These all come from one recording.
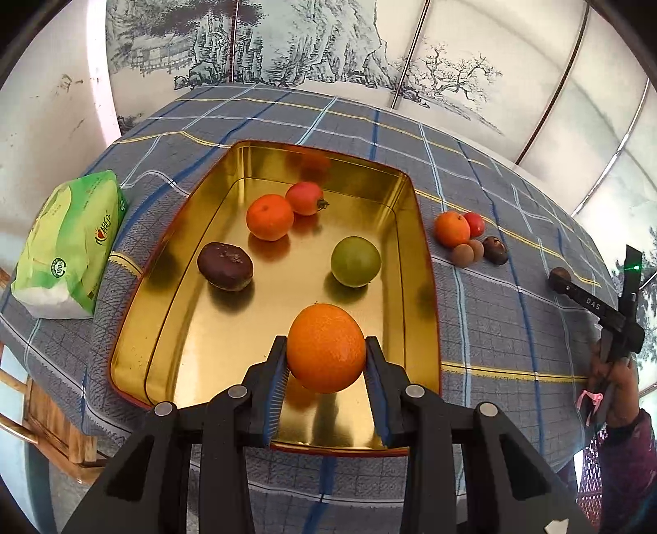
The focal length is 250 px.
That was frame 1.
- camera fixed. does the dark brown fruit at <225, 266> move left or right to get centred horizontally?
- right
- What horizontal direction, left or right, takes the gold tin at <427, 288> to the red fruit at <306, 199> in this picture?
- left
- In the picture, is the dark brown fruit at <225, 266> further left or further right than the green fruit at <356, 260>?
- left
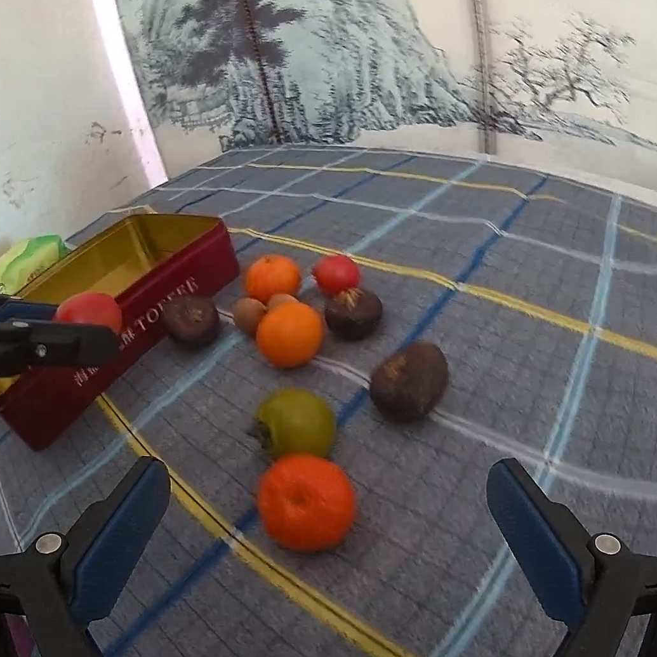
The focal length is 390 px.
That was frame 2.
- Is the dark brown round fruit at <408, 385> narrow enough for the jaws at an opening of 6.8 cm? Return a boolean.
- true
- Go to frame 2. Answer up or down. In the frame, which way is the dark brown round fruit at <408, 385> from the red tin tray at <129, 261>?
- down
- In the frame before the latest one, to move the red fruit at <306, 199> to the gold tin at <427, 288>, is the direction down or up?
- down
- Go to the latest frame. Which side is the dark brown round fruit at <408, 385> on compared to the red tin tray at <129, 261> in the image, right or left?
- right
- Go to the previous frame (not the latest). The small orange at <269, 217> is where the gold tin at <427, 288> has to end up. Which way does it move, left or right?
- left
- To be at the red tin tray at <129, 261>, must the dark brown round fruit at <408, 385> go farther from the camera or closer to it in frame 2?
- farther
